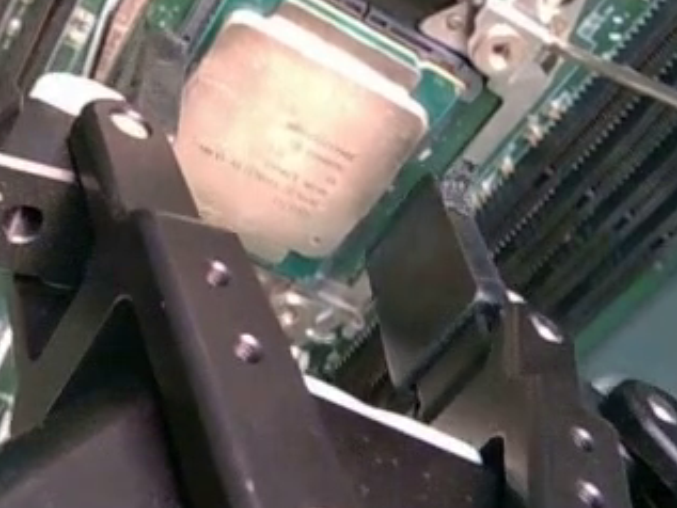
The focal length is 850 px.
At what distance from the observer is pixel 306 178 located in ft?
0.521

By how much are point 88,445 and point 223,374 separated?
1.3 centimetres

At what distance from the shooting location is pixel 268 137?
15.3cm

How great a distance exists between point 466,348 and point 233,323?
0.165 ft

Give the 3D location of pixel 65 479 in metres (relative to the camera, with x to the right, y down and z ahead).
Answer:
(-0.021, 0.017, 0.063)

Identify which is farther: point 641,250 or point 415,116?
point 641,250

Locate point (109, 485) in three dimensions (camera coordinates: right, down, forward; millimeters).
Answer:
(-18, 18, 64)

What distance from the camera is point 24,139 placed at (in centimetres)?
10.2

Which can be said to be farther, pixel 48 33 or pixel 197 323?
pixel 48 33

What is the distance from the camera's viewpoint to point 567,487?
0.091m

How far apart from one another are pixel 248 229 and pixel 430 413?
0.194 ft

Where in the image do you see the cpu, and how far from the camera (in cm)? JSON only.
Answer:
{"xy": [297, 124], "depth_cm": 15.2}

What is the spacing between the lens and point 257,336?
0.079 m

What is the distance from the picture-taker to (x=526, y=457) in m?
0.094

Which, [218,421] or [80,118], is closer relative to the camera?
[218,421]

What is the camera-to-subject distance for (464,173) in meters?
0.170

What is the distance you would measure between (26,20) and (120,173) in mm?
63

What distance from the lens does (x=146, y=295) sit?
8.0 centimetres
